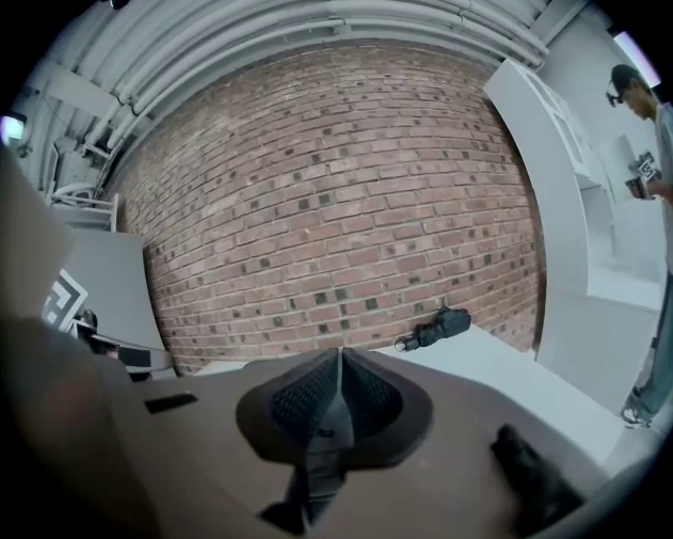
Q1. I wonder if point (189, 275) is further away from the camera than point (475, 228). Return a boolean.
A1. True

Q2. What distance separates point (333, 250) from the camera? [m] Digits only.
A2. 0.569

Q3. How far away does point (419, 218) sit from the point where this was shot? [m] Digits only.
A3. 0.540

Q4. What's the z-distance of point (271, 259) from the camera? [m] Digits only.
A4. 0.587

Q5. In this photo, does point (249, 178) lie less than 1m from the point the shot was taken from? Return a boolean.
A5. True

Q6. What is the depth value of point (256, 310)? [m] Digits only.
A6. 0.605

